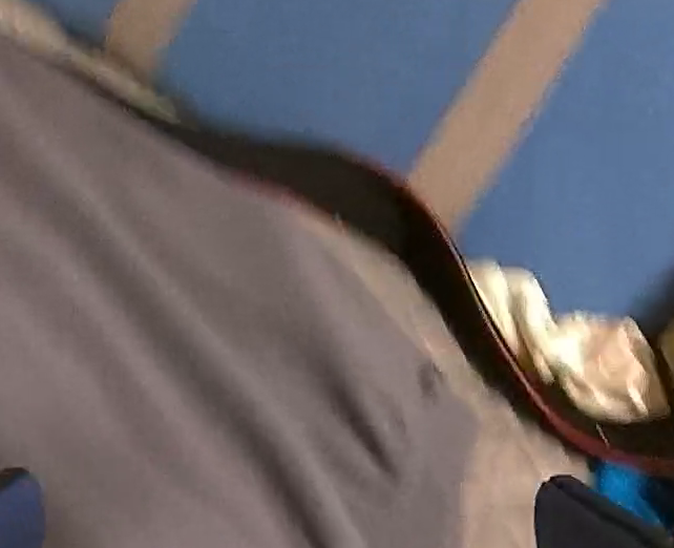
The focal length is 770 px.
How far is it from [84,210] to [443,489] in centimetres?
21.7

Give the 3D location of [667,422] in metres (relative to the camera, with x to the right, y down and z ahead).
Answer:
(0.198, 0.087, 0.431)

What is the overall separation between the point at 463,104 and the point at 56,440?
31.7 centimetres

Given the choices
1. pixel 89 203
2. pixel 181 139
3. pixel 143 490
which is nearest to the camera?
pixel 143 490

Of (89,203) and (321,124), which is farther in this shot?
(321,124)

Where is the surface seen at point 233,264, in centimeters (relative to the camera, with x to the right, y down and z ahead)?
(-5.1, -0.5, 38.1)

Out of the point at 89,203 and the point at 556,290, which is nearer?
the point at 89,203

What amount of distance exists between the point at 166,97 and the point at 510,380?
28.5 cm

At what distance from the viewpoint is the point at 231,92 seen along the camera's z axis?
19.02 inches

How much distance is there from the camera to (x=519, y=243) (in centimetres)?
47.8

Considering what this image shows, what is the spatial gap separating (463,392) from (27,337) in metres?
0.247

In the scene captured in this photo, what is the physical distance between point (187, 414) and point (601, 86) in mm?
320

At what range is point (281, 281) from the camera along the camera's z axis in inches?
15.25

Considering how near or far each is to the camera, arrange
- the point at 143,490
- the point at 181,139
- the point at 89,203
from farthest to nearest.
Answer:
the point at 181,139 → the point at 89,203 → the point at 143,490

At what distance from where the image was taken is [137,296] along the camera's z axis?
1.096 ft

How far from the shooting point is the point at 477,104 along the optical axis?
46.4 centimetres

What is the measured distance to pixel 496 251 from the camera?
0.481 metres

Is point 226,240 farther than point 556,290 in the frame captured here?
No

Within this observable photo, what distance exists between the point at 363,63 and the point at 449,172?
85mm

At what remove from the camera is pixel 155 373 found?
12.23 inches

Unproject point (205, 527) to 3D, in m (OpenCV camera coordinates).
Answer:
(-0.047, 0.092, 0.271)

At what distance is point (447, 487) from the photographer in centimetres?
37.0

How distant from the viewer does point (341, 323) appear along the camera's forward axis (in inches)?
15.41
